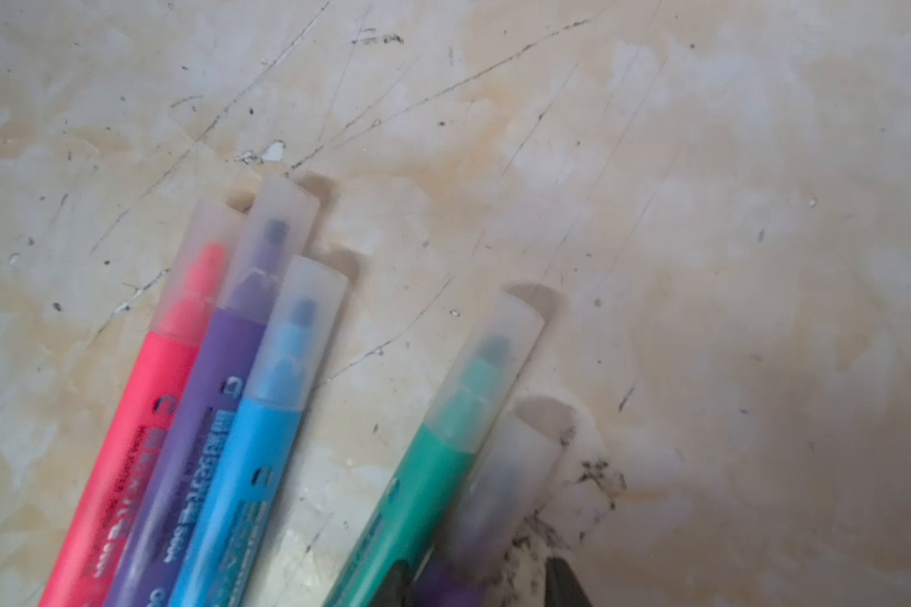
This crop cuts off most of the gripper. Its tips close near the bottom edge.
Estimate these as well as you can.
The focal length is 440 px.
Getting the fingertips onto the frosted cap at pixel (312, 290) requires moving 4.5 centimetres to the left, 4.8 centimetres up and 4.6 centimetres forward.
In gripper coordinates, the offset from the fingertips to the pen cap at pixel (469, 399) is 0.3 centimetres to the left, 2.8 centimetres up and 2.9 centimetres forward.
